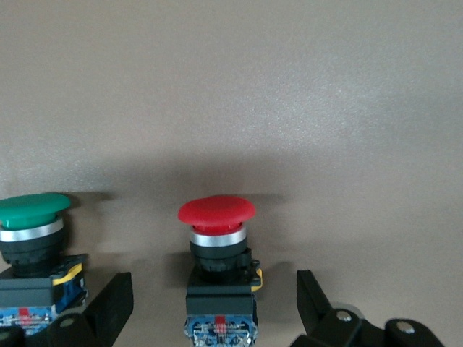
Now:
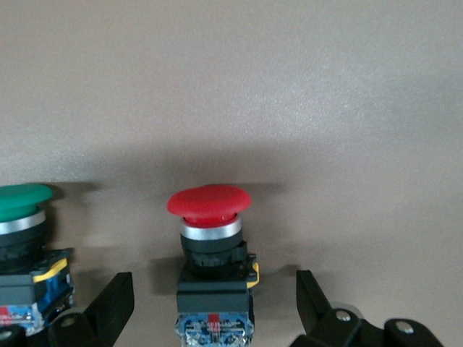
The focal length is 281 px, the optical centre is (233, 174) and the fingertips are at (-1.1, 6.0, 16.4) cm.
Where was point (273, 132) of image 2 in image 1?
[276, 147]
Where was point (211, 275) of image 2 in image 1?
[218, 280]
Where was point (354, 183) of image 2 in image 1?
[350, 195]
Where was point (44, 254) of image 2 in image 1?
[61, 259]
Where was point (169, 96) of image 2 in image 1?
[180, 113]
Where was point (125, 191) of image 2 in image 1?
[137, 201]
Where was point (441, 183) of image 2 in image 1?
[432, 195]
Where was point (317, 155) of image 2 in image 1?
[316, 168]
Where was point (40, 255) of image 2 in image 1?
[57, 260]
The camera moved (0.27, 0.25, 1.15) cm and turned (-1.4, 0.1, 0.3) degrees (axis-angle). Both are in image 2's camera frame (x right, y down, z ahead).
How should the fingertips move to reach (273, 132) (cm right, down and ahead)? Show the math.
Same point in image 1: (276, 147)
Lens distortion: small
Corrected for the turn = (276, 147) rotated by (1.4, -0.1, -0.3) degrees = (275, 140)
Parallax in y = 140 - 132 = 8 px, too small to triangulate
Estimated depth ~ 14.6 cm
Right of the camera = (x - centre x) * depth / focal length = (273 - 233) * 14.6 / 281 = 2.1 cm
Down from the camera = (y - centre y) * depth / focal length = (132 - 174) * 14.6 / 281 = -2.2 cm
Offset = (right, down, depth) - fingertips = (2.1, -2.2, 14.6) - (-1.1, 6.0, 16.4) = (3.2, -8.2, -1.8) cm
Between the fingers? no
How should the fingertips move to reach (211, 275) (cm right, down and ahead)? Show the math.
Same point in image 1: (218, 280)
Lens distortion: small
Corrected for the turn = (218, 280) rotated by (1.4, -0.1, -0.3) degrees = (218, 272)
Parallax in x = 218 - 211 = 7 px, too small to triangulate
Estimated depth ~ 13.2 cm
Right of the camera = (x - centre x) * depth / focal length = (211 - 233) * 13.2 / 281 = -1.0 cm
Down from the camera = (y - centre y) * depth / focal length = (275 - 174) * 13.2 / 281 = 4.7 cm
Offset = (right, down, depth) - fingertips = (-1.0, 4.7, 13.2) - (-1.1, 6.0, 16.4) = (0.1, -1.3, -3.2) cm
Between the fingers? maybe
